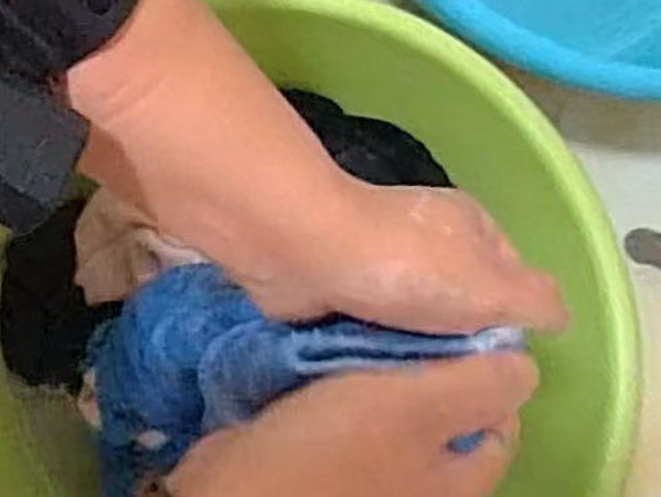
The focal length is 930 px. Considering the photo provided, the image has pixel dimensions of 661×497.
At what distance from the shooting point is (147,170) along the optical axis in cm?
27.9

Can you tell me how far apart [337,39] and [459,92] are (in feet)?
0.284

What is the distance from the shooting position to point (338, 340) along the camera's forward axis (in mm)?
321

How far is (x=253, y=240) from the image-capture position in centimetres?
29.8

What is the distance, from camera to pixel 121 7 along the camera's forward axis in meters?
0.249

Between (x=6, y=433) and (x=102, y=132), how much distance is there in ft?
1.434

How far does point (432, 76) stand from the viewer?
24.51 inches

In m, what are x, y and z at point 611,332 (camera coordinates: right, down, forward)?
(0.170, 0.048, 0.632)

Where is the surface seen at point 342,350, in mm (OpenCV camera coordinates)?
(3, 33, 320)

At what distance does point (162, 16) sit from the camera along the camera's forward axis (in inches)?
10.25

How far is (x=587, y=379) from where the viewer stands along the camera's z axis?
635 millimetres

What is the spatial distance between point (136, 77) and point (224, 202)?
51 millimetres

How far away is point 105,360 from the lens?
0.639 meters

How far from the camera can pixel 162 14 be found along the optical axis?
260 millimetres

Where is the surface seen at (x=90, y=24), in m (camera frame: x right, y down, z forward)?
(-0.066, -0.062, 0.246)

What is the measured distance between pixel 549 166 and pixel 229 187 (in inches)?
15.22

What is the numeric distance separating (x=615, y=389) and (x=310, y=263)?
0.382 metres
